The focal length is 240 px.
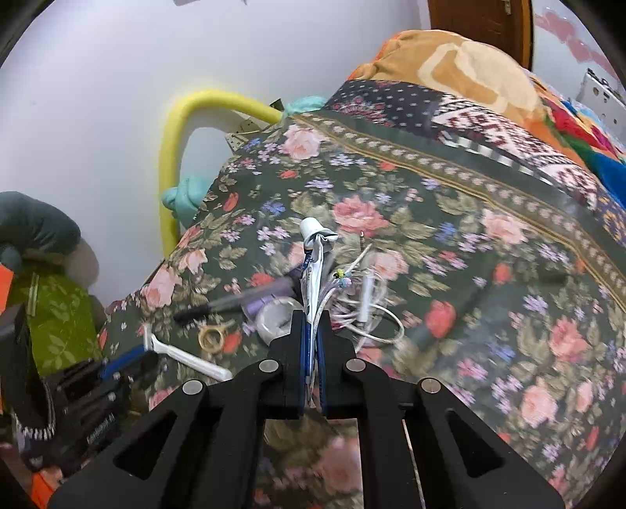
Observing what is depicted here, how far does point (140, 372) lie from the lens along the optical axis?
0.155 metres

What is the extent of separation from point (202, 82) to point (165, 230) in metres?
0.562

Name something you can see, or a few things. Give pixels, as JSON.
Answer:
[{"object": "squeezed toothpaste tube", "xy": [315, 266]}]

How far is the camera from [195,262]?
0.232 m

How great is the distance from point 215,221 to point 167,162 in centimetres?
59.1

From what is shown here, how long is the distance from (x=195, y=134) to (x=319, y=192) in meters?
0.718

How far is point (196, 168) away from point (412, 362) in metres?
0.907

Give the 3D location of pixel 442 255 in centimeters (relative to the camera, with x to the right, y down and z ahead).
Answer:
(12.5, -0.3, 19.5)

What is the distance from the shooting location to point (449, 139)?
243 mm

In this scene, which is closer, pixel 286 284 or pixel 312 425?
pixel 312 425

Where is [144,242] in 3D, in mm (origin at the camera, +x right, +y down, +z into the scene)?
(-612, -62, 770)

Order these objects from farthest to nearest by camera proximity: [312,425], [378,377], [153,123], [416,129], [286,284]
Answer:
[153,123]
[416,129]
[286,284]
[312,425]
[378,377]

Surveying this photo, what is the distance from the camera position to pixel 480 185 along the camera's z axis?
0.215 meters

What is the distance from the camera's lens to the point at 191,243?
25.8cm

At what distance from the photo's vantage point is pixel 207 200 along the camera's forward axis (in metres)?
0.316

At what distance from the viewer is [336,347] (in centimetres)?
9.3

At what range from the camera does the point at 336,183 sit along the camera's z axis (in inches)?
10.73

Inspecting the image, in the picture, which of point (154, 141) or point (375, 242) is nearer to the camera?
point (375, 242)
